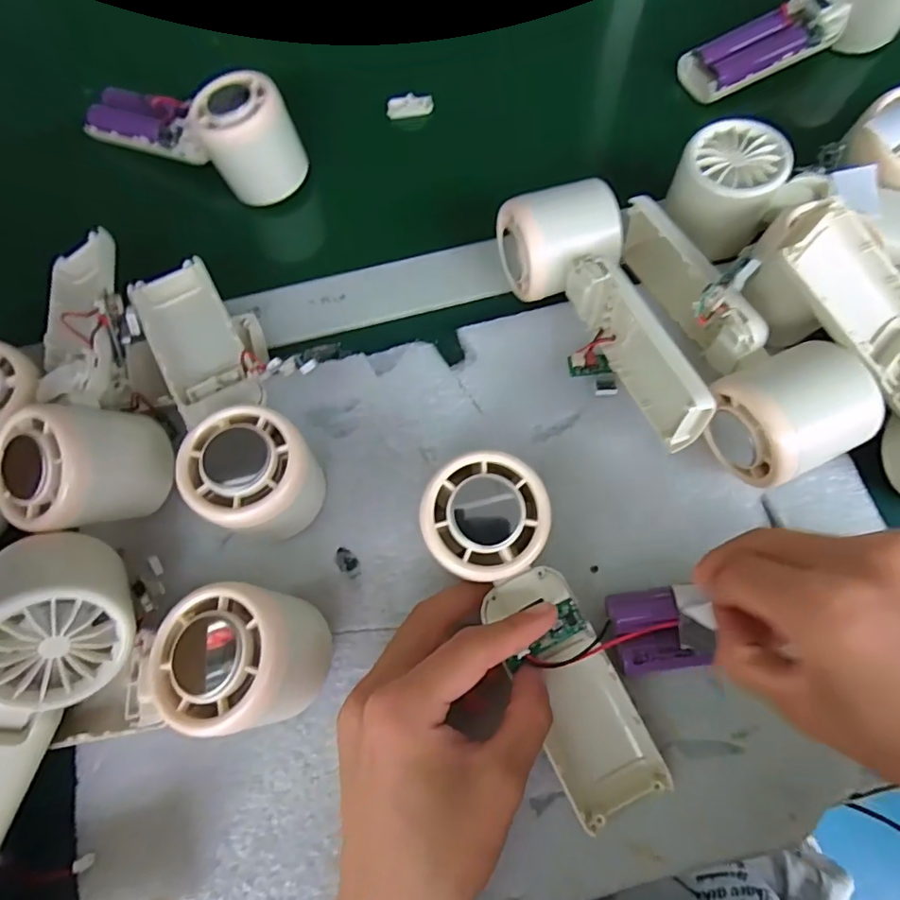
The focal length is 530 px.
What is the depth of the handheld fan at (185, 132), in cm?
35.2
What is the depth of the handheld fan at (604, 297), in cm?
28.1
